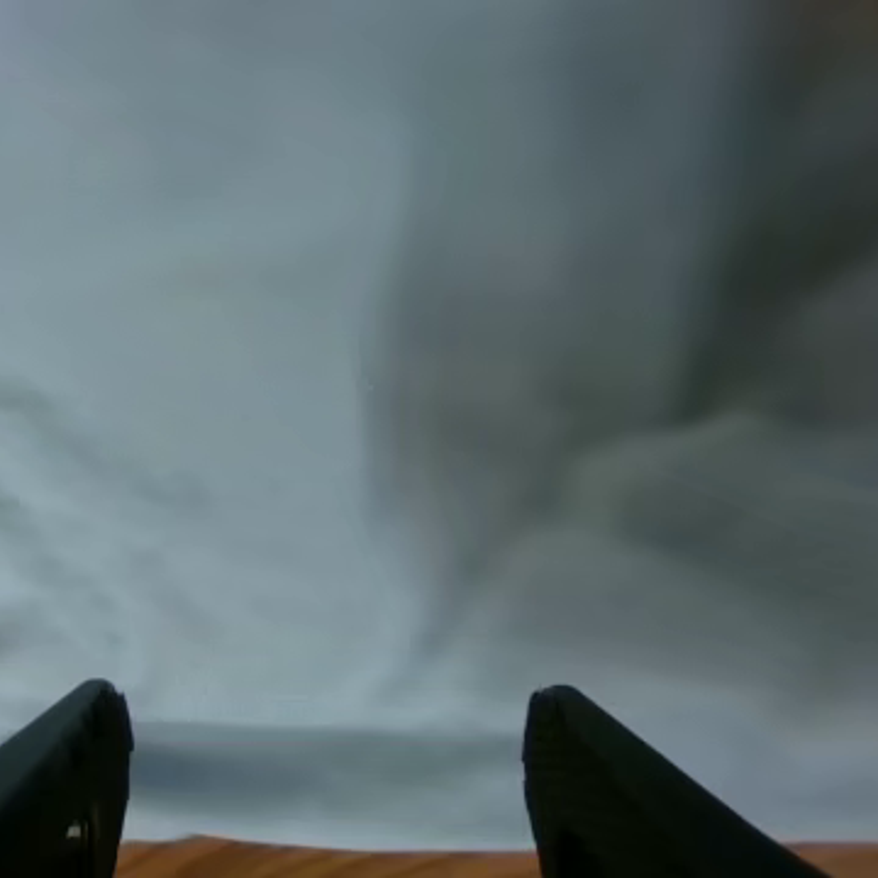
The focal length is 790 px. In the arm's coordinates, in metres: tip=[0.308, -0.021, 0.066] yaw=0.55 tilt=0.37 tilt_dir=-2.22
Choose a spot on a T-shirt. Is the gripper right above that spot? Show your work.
T-shirt: pixel (345, 367)
Spot straight below the gripper: (457, 422)
Error right in the picture ≈ -0.024 m
Error up in the picture ≈ 0.007 m
Picture right, in the arm's axes = (cos(yaw), sin(yaw)) = (cos(0.55), sin(0.55)) = (0.853, 0.523)
Picture up, in the arm's axes = (-sin(yaw), cos(yaw)) = (-0.523, 0.853)
Move = error right * picture right + error up * picture up = -0.024 * (0.853, 0.523) + 0.007 * (-0.523, 0.853) = (-0.024, -0.007) m
New position = tip + move = (0.308, -0.021) + (-0.024, -0.007) = (0.284, -0.028) m
Distance to move = sqrt((-0.024)^2 + (-0.007)^2) = 0.025 m
Lined up (within 0.02 m)? 0.025 >= 0.02, so no
